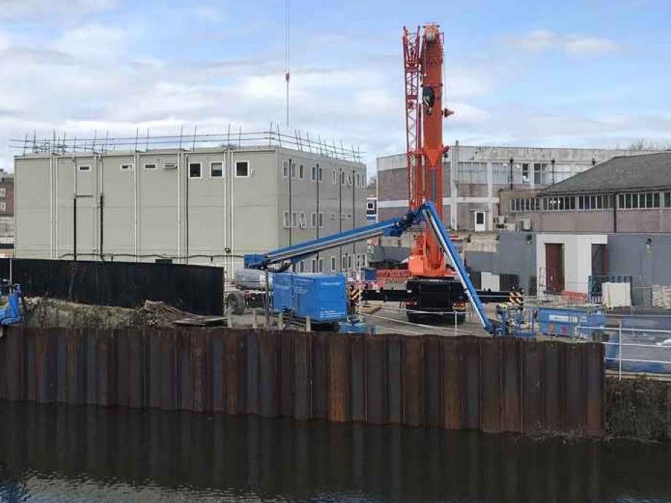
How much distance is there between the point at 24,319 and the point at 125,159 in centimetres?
1563

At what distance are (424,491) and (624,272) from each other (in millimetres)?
20006

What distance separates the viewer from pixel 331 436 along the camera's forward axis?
72.6ft

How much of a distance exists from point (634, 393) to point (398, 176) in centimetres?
5633

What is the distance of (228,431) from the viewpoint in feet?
75.1

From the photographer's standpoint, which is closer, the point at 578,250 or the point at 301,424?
the point at 301,424

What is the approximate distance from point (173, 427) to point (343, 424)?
519 cm

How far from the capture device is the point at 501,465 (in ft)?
65.3

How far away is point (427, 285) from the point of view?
28.7m

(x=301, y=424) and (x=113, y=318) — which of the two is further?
(x=113, y=318)

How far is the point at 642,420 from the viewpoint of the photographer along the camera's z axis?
21.0 metres

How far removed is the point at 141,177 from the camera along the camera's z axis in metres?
43.9

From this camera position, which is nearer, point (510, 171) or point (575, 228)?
point (575, 228)

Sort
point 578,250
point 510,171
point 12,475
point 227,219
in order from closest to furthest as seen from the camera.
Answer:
point 12,475 < point 578,250 < point 227,219 < point 510,171

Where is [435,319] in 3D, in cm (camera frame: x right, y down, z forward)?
(371, 252, 2906)

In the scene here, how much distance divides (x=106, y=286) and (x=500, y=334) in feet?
50.2

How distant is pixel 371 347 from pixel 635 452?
24.5 feet

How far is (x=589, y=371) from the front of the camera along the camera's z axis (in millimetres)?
20805

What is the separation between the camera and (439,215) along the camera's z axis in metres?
30.4

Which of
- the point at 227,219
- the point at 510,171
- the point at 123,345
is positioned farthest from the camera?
the point at 510,171

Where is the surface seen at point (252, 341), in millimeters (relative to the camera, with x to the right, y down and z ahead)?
(-2497, 2727, 23611)

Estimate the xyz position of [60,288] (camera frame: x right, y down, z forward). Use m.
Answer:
(-11.13, 1.48, 31.58)

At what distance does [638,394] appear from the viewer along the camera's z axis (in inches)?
831
